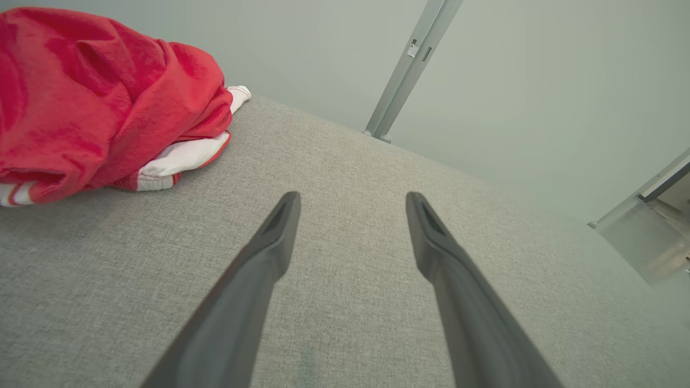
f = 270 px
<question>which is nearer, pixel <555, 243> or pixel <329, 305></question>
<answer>Pixel <329, 305> is nearer.</answer>
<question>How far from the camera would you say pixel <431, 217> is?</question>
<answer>I'd estimate 89 millimeters.</answer>
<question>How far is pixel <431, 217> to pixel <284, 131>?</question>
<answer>Around 277 millimeters, point to point.</answer>
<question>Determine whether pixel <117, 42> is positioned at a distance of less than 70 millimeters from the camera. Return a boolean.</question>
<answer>False</answer>
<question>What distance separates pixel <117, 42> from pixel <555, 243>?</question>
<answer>Somewhere around 560 millimeters.</answer>
